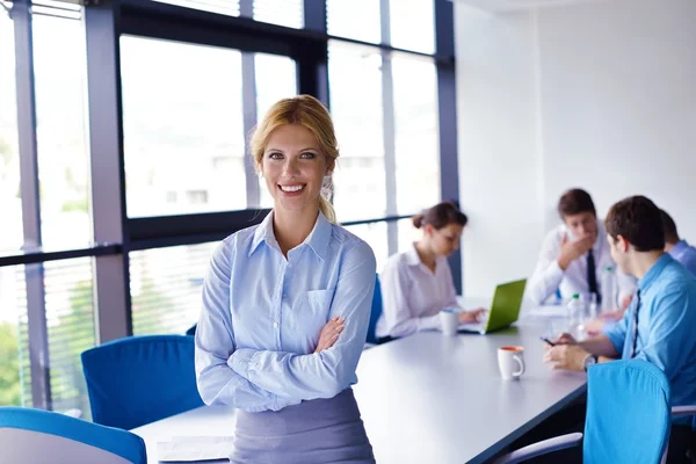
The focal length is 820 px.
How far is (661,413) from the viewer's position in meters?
1.97

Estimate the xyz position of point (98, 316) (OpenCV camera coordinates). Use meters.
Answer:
(-1.25, 0.42, 4.09)

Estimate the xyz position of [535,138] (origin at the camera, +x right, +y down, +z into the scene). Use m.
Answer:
(1.59, -0.79, 6.93)

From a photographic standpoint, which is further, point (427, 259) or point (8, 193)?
point (427, 259)

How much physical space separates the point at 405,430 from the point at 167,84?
2.76m

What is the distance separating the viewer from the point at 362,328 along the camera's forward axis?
2020mm

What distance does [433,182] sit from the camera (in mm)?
7434

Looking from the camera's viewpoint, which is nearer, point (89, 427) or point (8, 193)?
point (89, 427)

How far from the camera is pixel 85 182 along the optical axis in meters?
4.06

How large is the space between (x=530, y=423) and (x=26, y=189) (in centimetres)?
254

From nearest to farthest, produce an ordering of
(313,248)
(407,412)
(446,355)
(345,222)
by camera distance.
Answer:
(313,248) → (407,412) → (446,355) → (345,222)

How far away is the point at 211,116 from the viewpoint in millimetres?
4836

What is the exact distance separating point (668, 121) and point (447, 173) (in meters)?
1.93

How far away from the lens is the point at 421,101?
723cm

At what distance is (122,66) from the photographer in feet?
13.8

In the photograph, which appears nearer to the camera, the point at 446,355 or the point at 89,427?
the point at 89,427

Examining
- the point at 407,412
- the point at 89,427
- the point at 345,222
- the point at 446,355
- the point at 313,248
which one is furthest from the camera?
the point at 345,222

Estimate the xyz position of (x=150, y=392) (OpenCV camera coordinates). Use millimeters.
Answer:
(-699, 568, 2896)

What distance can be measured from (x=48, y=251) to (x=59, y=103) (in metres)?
0.75

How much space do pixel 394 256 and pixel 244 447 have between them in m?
2.51

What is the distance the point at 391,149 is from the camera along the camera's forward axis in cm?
683

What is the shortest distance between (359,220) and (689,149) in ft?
8.55

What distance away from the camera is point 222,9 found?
4.66 m
